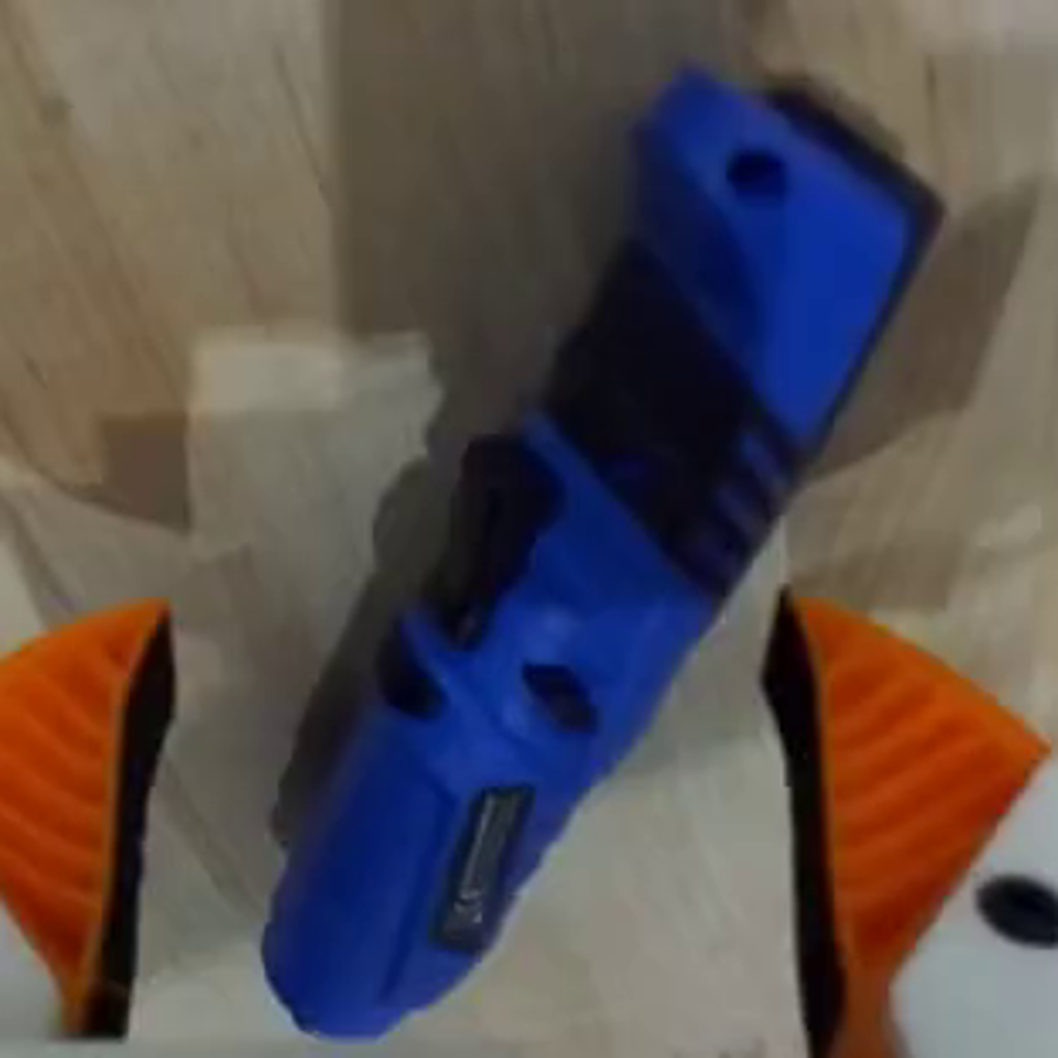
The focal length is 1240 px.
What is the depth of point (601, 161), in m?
0.182
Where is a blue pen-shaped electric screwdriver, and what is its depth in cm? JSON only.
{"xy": [618, 506], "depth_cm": 19.4}
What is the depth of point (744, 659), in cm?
24.8
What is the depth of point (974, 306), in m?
0.200
